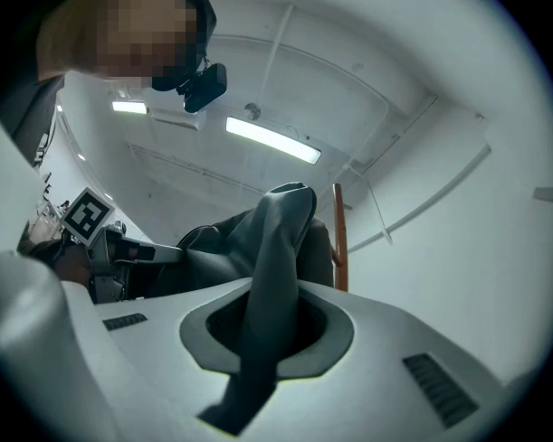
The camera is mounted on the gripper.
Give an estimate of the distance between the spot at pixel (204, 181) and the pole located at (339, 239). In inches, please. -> It comes to 132.9 inches.
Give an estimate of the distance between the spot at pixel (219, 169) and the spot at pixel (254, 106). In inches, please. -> It comes to 68.4 inches.
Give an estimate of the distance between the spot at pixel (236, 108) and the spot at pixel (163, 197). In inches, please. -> It comes to 149.4 inches.
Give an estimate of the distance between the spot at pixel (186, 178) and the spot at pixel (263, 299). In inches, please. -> It comes to 151.4 inches.
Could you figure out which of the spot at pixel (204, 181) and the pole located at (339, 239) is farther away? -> The more distant is the spot at pixel (204, 181).
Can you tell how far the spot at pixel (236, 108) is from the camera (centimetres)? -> Close to 147.1 centimetres.
